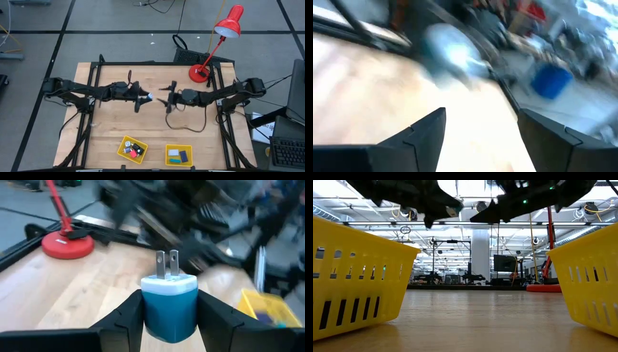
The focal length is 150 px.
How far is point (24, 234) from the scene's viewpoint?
1.862 m

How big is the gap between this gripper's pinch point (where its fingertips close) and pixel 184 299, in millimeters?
26

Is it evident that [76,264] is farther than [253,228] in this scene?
No

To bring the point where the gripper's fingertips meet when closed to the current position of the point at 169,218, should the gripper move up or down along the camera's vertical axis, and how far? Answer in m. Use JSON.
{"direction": "up", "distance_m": 0.077}

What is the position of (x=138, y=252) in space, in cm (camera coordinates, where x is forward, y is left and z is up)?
(55.4, 5.5, 5.4)

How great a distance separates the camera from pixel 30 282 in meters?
0.353

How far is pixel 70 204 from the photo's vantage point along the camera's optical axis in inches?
112.53

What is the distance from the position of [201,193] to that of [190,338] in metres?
0.281

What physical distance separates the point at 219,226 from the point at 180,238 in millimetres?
643

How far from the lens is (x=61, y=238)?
472 mm

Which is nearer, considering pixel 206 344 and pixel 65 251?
pixel 206 344

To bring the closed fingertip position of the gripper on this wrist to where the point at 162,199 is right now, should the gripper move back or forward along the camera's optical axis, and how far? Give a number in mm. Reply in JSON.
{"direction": "forward", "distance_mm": 66}

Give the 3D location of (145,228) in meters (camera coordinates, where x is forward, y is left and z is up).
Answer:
(0.196, 0.010, 0.049)

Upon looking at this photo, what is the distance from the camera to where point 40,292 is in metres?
0.337

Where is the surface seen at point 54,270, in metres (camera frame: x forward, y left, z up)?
(0.398, 0.257, -0.009)

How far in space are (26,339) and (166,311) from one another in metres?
0.062

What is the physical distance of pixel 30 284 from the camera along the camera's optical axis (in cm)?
35.0

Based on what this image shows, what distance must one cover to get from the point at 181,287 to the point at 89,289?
0.341 m

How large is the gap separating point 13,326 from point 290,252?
3.925 meters

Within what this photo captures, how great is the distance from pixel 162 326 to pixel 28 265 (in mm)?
452

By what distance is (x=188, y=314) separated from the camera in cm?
8.7

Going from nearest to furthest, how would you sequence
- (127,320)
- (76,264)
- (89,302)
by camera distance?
(127,320) < (89,302) < (76,264)

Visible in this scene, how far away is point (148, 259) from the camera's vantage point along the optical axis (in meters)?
0.529

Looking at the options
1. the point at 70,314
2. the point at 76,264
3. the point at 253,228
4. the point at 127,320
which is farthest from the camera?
the point at 253,228

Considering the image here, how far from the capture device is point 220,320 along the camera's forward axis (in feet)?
0.222

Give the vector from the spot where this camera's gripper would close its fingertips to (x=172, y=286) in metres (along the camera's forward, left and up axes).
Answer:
(-0.027, 0.000, 0.009)
